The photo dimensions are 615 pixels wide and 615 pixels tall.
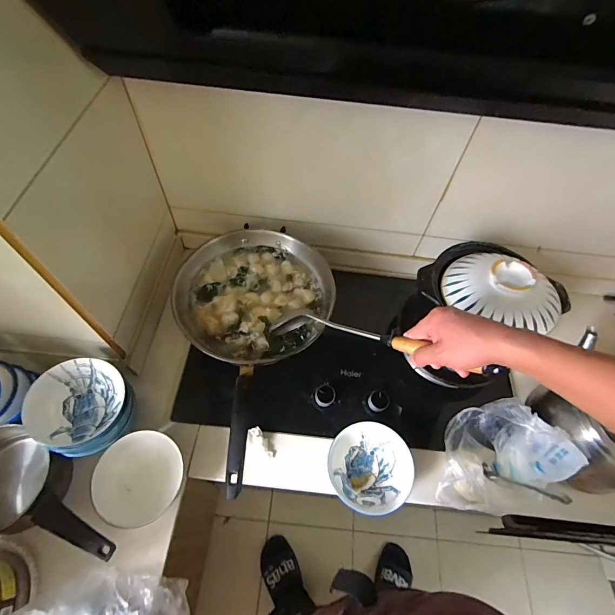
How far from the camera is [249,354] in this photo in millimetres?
678

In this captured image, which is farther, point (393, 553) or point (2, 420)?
point (393, 553)

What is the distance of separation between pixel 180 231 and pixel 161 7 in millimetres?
554

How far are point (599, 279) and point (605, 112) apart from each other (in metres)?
0.55

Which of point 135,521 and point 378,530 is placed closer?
point 135,521

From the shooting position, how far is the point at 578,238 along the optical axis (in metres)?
0.82

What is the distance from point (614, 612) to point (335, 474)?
59.22 inches

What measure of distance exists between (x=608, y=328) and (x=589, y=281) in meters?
0.15

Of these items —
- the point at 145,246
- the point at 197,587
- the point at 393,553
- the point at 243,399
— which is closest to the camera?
the point at 243,399

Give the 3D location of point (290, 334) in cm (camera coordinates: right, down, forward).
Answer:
(-3.3, 5.3, 69.9)

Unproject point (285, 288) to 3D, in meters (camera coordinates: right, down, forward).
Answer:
(-0.048, -0.040, 0.758)

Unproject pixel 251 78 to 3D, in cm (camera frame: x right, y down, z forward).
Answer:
(-8.0, -32.9, 51.0)

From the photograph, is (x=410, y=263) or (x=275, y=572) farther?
(x=275, y=572)

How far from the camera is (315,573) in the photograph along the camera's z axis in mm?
1282

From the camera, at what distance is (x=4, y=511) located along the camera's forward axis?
636 millimetres

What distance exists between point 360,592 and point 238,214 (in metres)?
0.79

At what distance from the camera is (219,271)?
770mm

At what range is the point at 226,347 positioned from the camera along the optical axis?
0.68 m

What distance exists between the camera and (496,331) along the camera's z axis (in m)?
0.40

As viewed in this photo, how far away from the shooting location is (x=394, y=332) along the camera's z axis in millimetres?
505

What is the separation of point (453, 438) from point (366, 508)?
0.748 feet

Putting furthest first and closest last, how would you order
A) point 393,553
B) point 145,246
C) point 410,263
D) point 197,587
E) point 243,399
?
point 393,553
point 197,587
point 410,263
point 145,246
point 243,399

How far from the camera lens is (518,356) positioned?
38.2 cm
